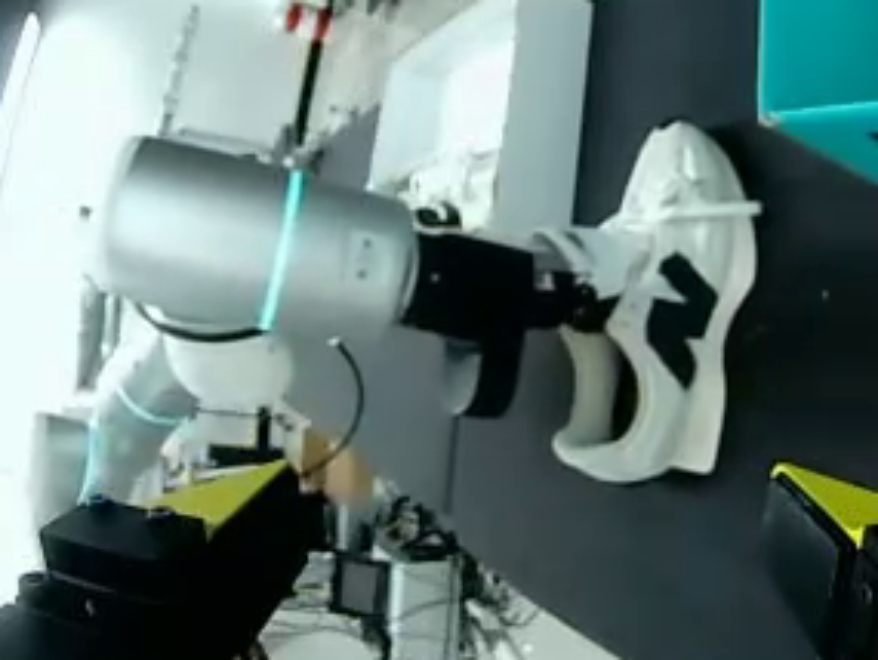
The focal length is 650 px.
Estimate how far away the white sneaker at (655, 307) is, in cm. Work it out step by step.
Physical size: about 25.4 cm
Opposite edges: (642, 148), (669, 468)
Apparent size = sqrt((669 - 642)^2 + (468 - 148)^2) = 321 px
Distance from the camera = focal length * physical size / apparent size = 650 * 25.4 / 321 = 51.4 cm
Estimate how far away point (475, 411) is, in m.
0.421
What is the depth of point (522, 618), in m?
1.855
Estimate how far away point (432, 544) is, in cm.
210.9
